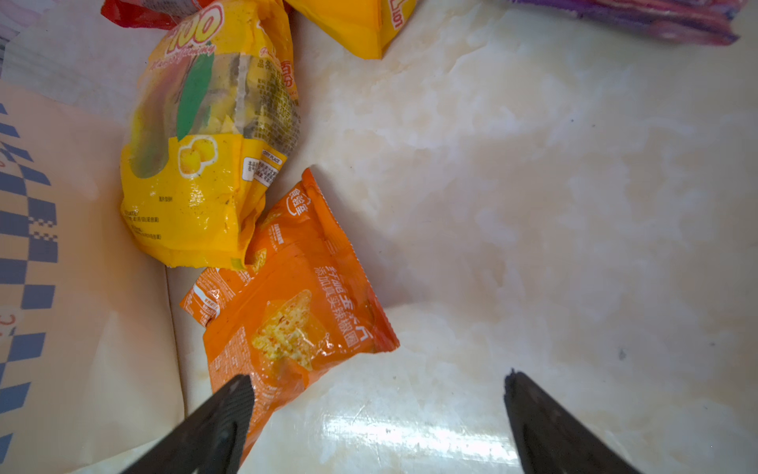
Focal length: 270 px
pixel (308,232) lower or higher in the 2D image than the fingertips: higher
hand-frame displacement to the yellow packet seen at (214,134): 3.9 inches left / 2.7 inches up / 4.4 inches forward
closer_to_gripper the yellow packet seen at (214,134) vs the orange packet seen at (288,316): orange packet
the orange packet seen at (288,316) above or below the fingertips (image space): above
